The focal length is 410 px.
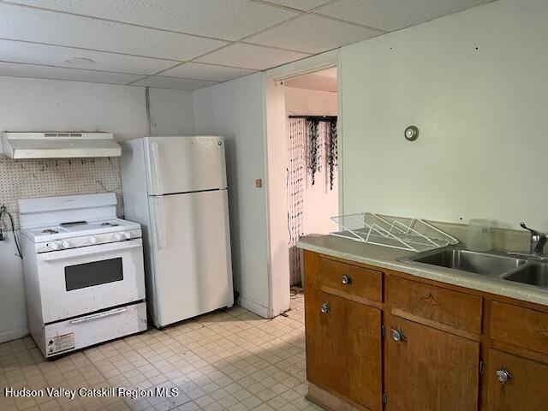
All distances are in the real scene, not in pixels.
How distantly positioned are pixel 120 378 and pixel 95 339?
0.60m

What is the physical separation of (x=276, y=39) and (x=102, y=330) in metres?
2.52

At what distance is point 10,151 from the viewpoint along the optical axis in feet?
10.0

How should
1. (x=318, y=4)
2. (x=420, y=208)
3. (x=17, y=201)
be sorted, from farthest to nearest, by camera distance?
1. (x=17, y=201)
2. (x=420, y=208)
3. (x=318, y=4)

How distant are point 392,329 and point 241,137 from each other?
2295 mm

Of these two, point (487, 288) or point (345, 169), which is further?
point (345, 169)

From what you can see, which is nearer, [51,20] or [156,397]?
[51,20]

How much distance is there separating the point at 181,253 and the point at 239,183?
32.5 inches

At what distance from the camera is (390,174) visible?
248 centimetres

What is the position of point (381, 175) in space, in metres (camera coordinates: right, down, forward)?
(0.67, -0.18, 2.53)

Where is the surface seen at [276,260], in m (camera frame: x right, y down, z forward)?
(0.03, 0.49, 3.60)

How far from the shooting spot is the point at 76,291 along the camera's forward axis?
3070 millimetres

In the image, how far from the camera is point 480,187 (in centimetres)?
207

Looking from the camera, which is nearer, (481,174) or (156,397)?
(481,174)

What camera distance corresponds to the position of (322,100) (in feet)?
14.6

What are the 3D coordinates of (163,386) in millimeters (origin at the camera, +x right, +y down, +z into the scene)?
(-710, 1160, 2615)

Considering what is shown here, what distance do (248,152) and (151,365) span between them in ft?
6.12

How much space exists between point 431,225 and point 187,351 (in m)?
1.99

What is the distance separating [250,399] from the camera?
8.00 feet

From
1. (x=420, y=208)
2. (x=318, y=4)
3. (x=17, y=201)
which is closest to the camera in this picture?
(x=318, y=4)

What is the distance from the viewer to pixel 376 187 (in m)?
2.57

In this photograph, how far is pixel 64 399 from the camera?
251 centimetres

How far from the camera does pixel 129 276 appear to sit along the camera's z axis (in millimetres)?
3311
